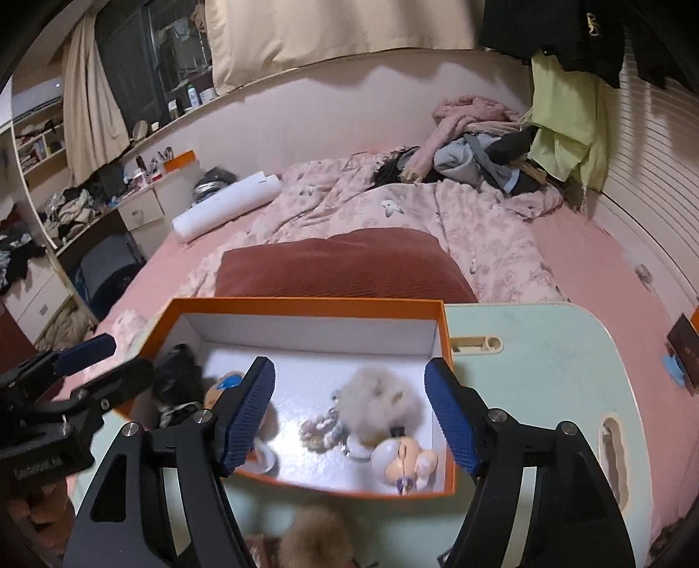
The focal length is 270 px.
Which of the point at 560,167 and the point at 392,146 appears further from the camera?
the point at 392,146

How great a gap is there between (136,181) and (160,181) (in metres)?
0.382

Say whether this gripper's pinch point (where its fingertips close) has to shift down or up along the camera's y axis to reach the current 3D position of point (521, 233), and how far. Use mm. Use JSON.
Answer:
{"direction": "up", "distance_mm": 156}

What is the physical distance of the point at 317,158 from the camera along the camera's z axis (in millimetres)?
1152

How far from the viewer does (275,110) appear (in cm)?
102.4

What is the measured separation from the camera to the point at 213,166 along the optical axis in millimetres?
1265

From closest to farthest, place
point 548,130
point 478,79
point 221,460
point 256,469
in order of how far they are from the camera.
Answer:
point 221,460
point 256,469
point 548,130
point 478,79

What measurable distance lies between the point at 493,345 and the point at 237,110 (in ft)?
4.734

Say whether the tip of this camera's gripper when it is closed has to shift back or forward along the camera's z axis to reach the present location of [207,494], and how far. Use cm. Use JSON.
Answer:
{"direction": "back", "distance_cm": 8.7}

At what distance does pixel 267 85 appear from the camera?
3.063 ft

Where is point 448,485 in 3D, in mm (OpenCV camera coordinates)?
(46, 88, 94)

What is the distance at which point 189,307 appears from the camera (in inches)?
8.41

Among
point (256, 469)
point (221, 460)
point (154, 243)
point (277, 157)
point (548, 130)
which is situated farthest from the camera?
point (154, 243)

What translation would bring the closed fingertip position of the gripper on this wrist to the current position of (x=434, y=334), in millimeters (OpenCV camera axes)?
(62, -7, 57)

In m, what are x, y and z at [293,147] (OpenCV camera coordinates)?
(-0.259, -0.701, 1.139)

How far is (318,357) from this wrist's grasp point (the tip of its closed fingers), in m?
0.098

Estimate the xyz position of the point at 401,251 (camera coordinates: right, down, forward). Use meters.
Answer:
(0.065, -0.050, 0.315)

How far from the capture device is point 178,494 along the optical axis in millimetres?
134

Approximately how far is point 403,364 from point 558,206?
2.927 feet

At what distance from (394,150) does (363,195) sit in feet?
1.569

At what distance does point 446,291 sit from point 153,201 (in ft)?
5.374

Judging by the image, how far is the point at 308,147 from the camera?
1.127 metres

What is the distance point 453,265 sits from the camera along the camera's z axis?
30.0cm

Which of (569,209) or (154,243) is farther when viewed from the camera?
(154,243)

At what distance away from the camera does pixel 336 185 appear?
0.876 meters

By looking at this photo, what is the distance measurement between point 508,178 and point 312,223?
1.947ft

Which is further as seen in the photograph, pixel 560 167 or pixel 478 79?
pixel 478 79
